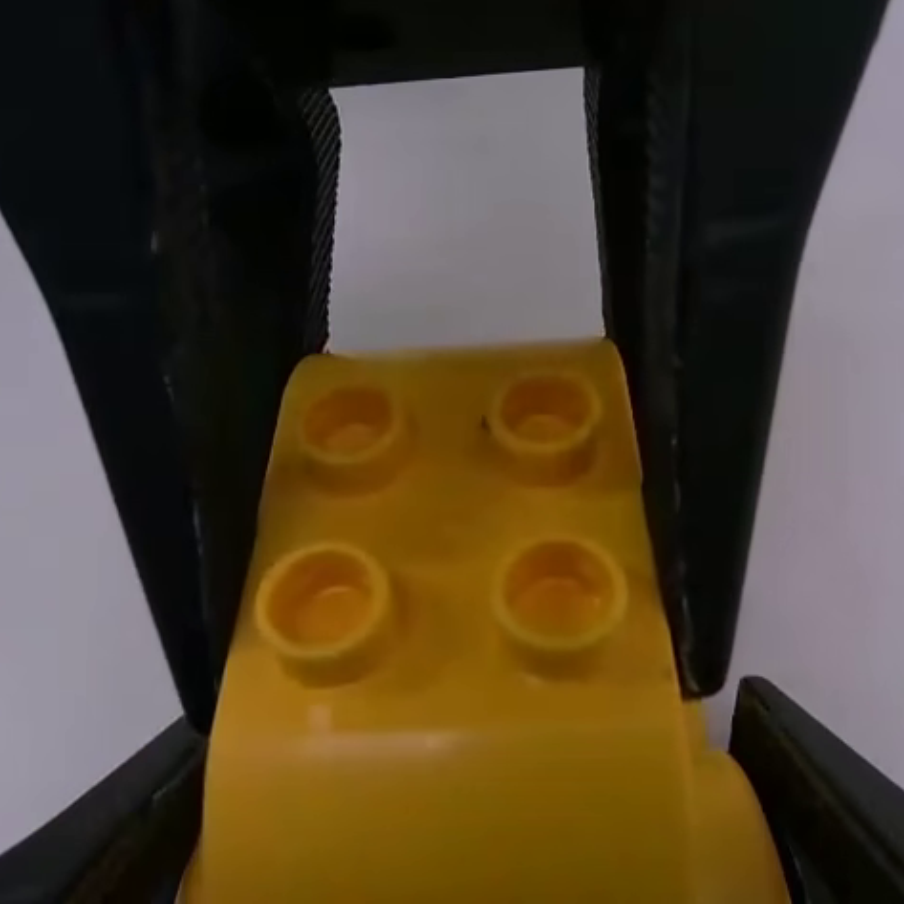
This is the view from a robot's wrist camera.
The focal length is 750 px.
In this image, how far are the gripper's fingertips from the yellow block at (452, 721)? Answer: 43 mm
